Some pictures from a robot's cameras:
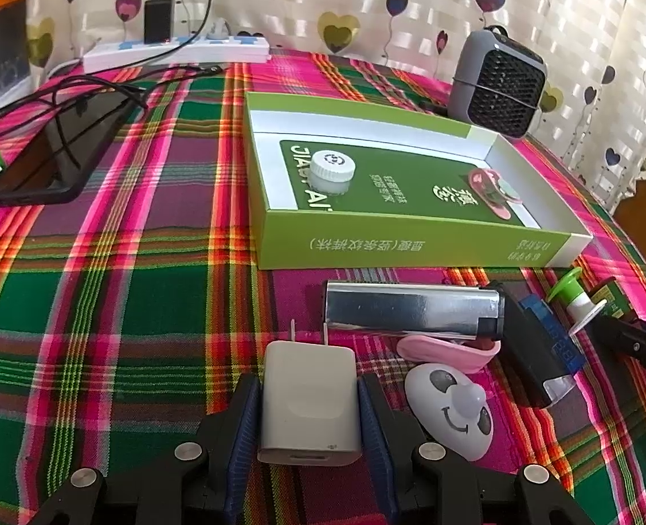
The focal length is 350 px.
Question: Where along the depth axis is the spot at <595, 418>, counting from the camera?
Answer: Roughly 141 mm

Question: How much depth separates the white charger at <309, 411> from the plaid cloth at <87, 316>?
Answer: Roughly 24 mm

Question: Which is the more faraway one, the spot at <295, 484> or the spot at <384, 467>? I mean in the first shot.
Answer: The spot at <295, 484>

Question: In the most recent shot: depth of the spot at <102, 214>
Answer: Roughly 169 mm

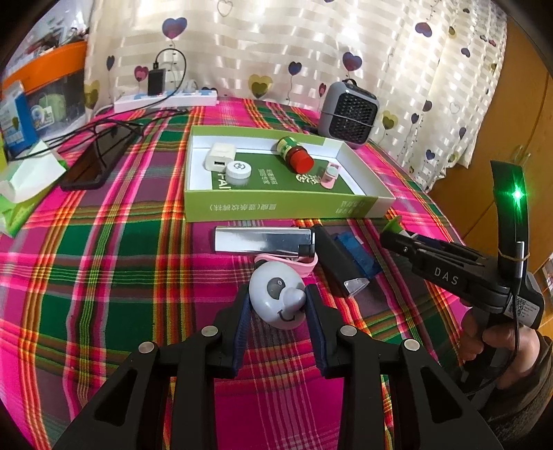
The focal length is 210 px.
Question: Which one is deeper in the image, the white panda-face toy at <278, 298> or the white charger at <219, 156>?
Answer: The white charger

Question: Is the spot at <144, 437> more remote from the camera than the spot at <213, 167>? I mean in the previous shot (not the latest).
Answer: No

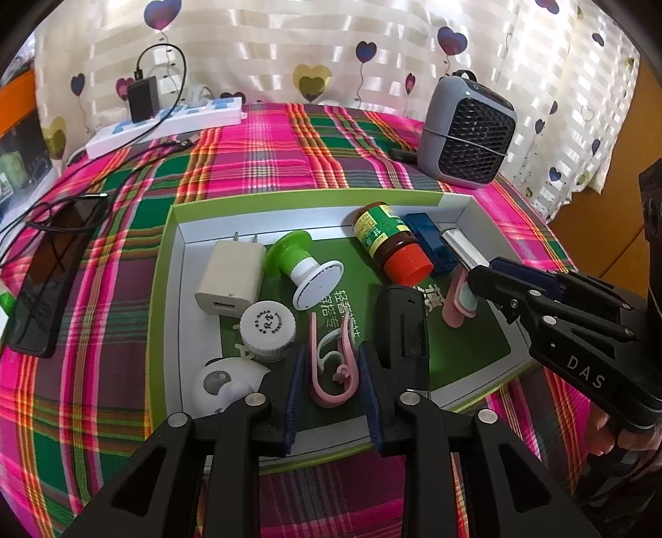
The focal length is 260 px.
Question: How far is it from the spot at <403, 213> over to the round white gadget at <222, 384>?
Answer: Roughly 173 mm

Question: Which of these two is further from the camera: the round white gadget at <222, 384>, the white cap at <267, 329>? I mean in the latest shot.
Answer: The white cap

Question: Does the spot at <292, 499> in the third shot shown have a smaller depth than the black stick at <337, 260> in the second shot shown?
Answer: Yes

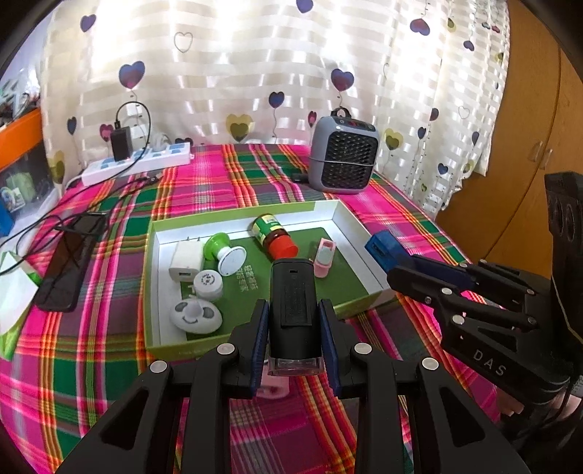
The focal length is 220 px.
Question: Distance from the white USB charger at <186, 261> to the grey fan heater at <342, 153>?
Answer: Roughly 271 mm

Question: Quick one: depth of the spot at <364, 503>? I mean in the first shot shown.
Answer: Roughly 101 mm

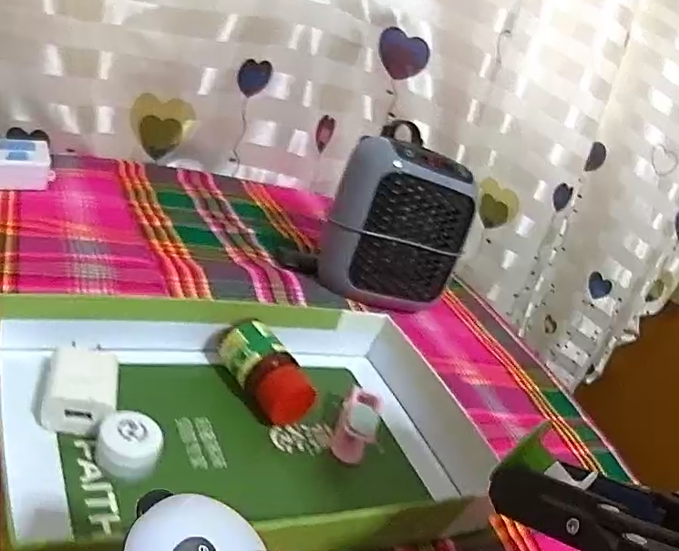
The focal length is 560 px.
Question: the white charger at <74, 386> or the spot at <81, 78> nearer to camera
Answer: The white charger at <74, 386>

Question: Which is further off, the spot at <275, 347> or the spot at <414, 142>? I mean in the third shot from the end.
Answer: The spot at <414, 142>

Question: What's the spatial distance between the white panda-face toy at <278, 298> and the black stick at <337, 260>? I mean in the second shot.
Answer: Roughly 70 mm

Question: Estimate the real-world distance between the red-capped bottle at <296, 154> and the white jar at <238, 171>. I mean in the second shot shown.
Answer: Roughly 86 mm

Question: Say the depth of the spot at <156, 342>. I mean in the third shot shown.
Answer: Roughly 91 mm

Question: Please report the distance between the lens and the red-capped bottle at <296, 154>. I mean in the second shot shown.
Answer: Roughly 256 mm

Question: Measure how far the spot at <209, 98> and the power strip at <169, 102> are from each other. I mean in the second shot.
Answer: Roughly 94 mm

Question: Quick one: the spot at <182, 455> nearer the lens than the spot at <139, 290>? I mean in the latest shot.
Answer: Yes

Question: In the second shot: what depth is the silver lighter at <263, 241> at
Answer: Roughly 157 mm

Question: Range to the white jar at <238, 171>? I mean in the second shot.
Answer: Roughly 211 mm

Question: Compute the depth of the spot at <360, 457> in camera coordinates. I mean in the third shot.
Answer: Roughly 100 mm

